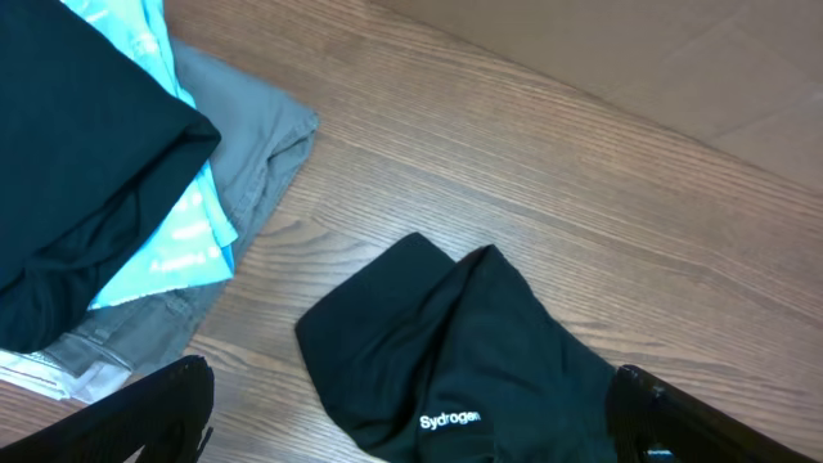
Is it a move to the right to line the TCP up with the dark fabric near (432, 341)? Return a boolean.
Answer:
true
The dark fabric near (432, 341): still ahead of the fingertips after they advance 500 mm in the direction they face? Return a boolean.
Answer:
false
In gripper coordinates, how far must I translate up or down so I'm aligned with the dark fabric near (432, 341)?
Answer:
down: 189 mm
